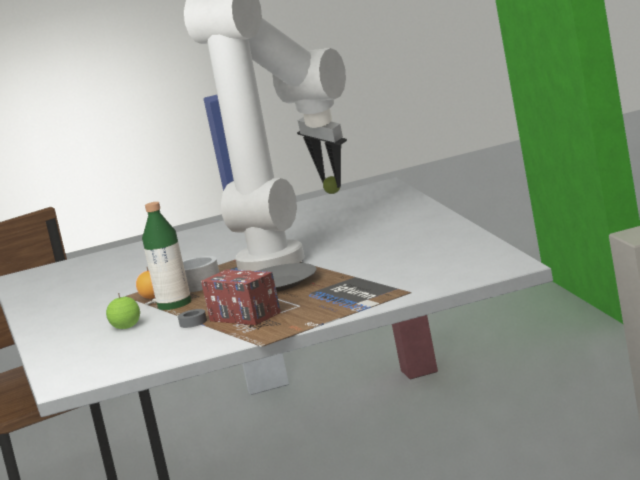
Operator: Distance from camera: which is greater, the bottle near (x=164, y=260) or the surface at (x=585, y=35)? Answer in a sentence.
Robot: The surface at (x=585, y=35) is further away.
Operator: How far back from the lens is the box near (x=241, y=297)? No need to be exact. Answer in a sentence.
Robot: The depth is 3.6 metres.
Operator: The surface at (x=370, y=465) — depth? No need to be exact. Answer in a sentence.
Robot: The camera is 5.2 metres from the surface at (x=370, y=465).
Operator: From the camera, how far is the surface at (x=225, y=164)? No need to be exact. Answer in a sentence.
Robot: Its depth is about 6.9 metres.
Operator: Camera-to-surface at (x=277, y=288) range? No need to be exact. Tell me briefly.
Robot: Approximately 3.8 metres.
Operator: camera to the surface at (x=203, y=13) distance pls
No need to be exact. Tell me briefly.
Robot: Estimated at 3.9 metres.
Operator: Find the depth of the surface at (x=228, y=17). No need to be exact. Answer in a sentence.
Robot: I'd estimate 3.8 metres.
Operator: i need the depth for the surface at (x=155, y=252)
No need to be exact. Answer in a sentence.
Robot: I'd estimate 3.8 metres.
